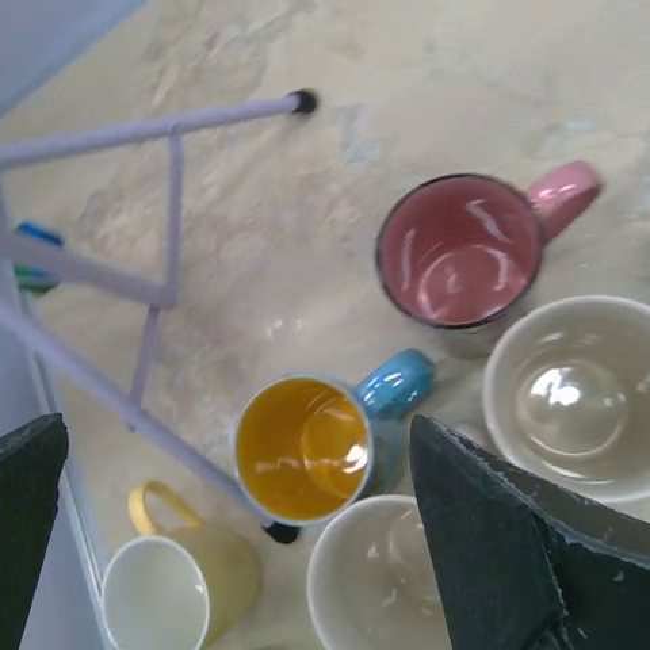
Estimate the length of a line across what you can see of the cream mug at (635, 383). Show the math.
True span ~ 8.4 cm
Opposite edges: (631, 498), (639, 302)
Span in pixels = sqrt((639 - 631)**2 + (498 - 302)**2) = 196 px
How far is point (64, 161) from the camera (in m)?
0.603
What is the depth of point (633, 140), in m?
0.391
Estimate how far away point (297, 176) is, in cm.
48.9
